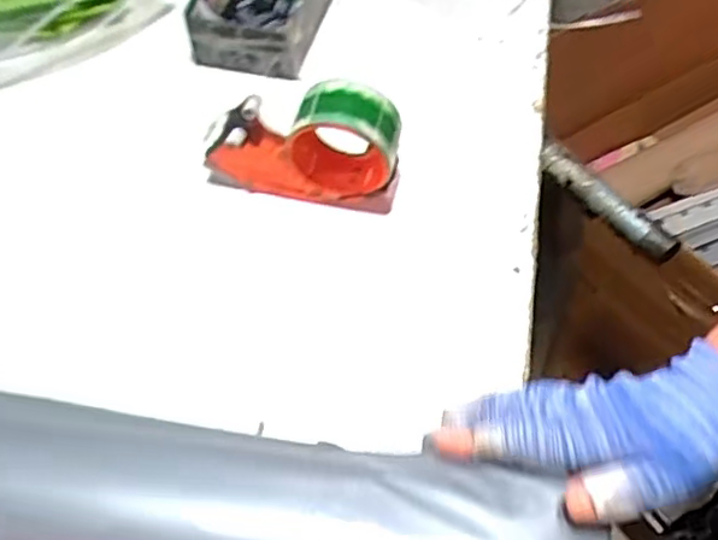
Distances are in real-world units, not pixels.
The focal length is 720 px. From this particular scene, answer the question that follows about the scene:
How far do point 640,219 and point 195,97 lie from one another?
45.0 cm

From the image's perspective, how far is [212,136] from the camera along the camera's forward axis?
596 mm

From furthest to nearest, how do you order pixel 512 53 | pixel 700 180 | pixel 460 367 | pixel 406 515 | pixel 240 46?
pixel 700 180, pixel 460 367, pixel 512 53, pixel 240 46, pixel 406 515

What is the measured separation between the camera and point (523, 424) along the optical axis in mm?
410

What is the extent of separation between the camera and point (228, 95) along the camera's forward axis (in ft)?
2.336

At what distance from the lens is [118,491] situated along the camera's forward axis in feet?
1.282

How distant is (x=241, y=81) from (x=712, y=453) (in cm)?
51.7

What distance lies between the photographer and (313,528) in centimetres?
37.7

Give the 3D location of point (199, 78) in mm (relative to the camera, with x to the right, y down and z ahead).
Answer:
(-154, -184, 698)

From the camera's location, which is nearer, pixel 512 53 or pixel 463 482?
pixel 463 482

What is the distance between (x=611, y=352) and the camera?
94.3 cm

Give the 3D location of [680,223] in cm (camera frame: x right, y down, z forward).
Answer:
(57.4, -8.3, 129.2)

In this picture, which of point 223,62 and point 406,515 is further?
point 223,62

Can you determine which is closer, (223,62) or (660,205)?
(223,62)

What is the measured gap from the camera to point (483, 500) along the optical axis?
385 millimetres

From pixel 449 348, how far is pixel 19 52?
61.8cm

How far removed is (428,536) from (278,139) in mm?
363

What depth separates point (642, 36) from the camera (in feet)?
4.144

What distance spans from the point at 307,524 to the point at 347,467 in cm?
4.2

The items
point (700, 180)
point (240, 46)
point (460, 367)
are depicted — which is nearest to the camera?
point (240, 46)

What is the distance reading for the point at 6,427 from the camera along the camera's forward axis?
0.409 m

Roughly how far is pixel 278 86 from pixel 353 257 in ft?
0.829

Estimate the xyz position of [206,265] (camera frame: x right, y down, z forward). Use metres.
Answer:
(-0.159, -0.004, 0.756)
